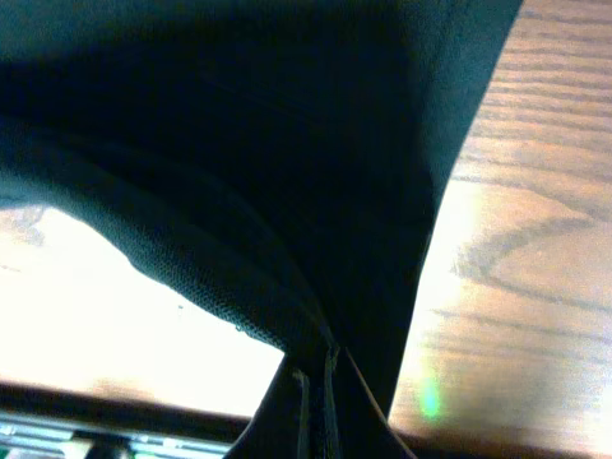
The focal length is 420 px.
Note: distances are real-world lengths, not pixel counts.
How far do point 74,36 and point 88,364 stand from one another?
22.2 cm

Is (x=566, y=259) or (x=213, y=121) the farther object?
(x=566, y=259)

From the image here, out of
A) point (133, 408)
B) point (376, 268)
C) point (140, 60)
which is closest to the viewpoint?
point (140, 60)

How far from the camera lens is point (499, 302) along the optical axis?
21.0 centimetres

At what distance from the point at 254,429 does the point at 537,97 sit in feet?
0.494

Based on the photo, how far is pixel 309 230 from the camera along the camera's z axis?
0.581 feet

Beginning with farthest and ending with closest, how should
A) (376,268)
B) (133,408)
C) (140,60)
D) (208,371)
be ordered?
(133,408) > (208,371) > (376,268) > (140,60)

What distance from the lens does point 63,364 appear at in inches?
11.53

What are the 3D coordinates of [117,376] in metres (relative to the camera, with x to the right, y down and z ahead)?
(-0.133, 0.104, 0.294)

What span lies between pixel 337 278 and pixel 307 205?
0.112 ft

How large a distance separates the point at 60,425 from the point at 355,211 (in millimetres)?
295

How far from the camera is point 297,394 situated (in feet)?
0.238

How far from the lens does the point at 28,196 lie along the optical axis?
18.9 centimetres

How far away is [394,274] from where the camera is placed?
0.188 m

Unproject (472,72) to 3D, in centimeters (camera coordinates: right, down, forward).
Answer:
(6.0, -5.7, 14.7)

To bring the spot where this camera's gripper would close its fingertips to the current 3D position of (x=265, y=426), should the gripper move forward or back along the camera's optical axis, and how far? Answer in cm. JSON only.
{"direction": "back", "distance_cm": 3.2}

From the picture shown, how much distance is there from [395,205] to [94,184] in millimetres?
128

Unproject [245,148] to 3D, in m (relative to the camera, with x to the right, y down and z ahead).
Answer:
(-0.024, -0.033, 0.168)

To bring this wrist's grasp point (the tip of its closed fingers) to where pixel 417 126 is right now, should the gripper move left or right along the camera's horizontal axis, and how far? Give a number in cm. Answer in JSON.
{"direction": "right", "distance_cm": 4.1}

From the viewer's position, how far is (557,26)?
0.136m

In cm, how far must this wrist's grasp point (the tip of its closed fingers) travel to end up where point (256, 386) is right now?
20.0

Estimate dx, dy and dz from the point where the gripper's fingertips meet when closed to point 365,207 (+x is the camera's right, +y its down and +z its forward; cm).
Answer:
(2.4, -4.4, 8.0)

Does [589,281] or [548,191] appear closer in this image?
[548,191]

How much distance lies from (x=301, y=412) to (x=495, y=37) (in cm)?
13.7

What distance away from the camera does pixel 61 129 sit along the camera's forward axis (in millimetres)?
178

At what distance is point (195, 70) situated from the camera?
0.513 feet
